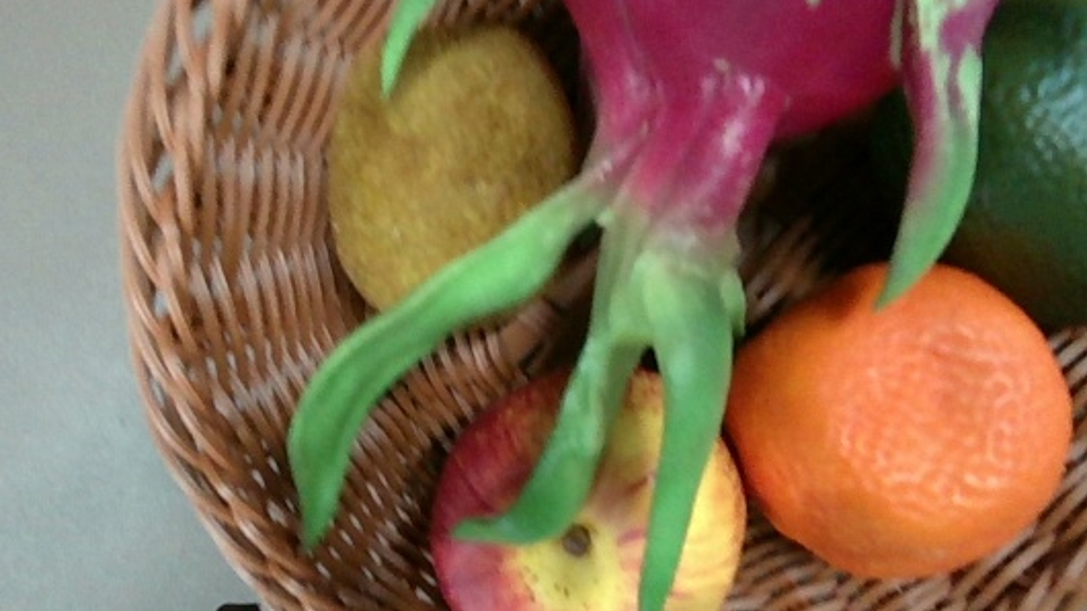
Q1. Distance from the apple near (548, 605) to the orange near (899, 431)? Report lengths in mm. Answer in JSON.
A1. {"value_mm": 81}

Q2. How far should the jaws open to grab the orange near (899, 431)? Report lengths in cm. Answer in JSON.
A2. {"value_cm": 6.7}

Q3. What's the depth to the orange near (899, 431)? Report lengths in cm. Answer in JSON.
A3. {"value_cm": 15.7}

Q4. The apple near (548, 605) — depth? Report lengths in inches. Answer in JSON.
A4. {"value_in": 6.7}

